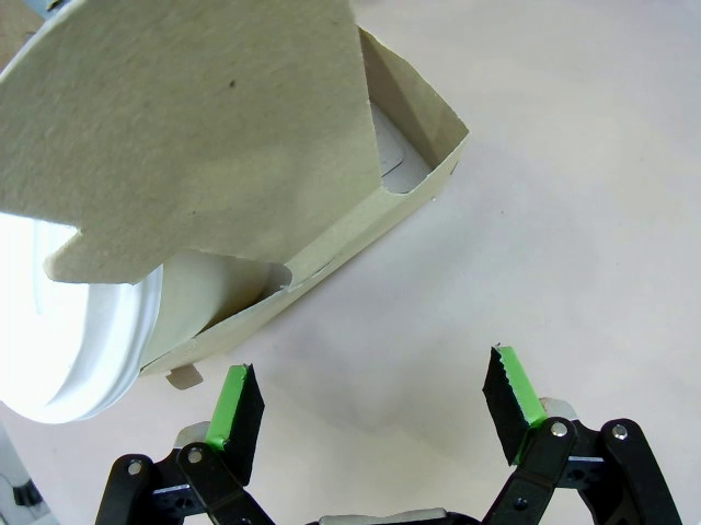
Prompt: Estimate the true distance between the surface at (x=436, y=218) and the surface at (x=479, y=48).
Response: 12.9 cm

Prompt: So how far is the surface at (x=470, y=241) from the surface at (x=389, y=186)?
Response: 6.0 cm

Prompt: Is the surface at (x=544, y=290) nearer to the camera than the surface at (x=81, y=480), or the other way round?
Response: the surface at (x=544, y=290)

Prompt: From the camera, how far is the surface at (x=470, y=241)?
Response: 23.2 cm

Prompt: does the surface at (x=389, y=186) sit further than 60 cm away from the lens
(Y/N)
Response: N

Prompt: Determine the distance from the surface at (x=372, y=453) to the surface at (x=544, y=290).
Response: 14.7 cm

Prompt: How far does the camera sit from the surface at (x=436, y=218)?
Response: 23.5 cm

